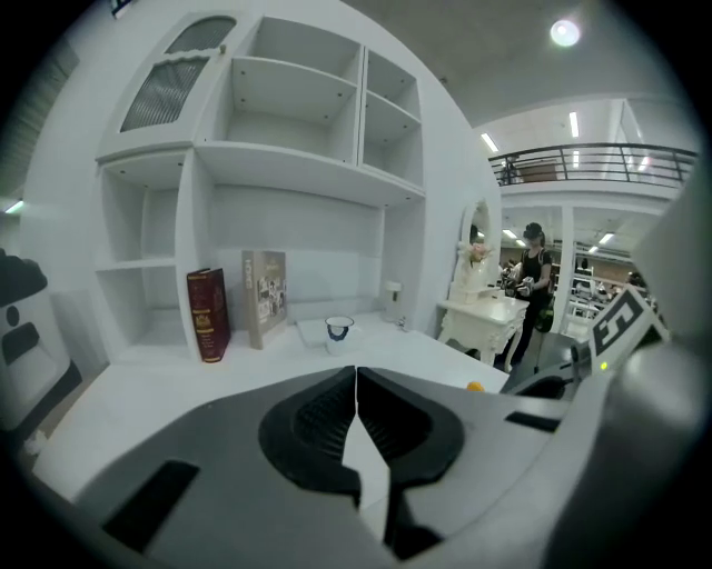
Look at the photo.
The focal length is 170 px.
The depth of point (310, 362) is 40.3 centimeters.
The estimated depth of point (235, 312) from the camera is 52.8 centimeters.
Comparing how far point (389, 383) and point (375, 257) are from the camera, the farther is point (375, 257).
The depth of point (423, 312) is 105.5 centimeters.
